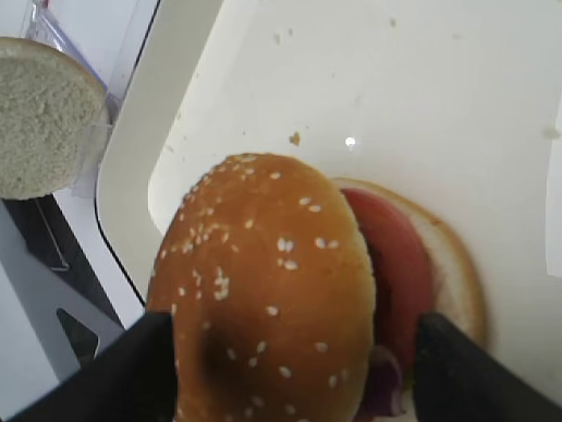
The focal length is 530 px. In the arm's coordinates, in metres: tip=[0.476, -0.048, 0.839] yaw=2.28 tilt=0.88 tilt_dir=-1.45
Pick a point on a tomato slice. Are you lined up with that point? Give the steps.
Tomato slice: pixel (391, 257)
Going straight down, the gripper lands at: (295, 354)
Gap right in the picture ≈ -0.002 m
Gap up in the picture ≈ 0.021 m
Picture right, in the arm's axes = (cos(yaw), sin(yaw)) = (cos(2.28), sin(2.28)) = (-0.651, 0.759)
Picture up, in the arm's axes = (-sin(yaw), cos(yaw)) = (-0.759, -0.651)
Move = gap right × picture right + gap up × picture up = -0.002 × (-0.651, 0.759) + 0.021 × (-0.759, -0.651) = (-0.015, -0.015) m
Goal = tip + move = (0.476, -0.048) + (-0.015, -0.015) = (0.461, -0.063) m
Length of the move = √((-0.015)² + (-0.015)²) = 0.021 m
Lined up (within 0.02 m)? 0.021 ≥ 0.02, so no
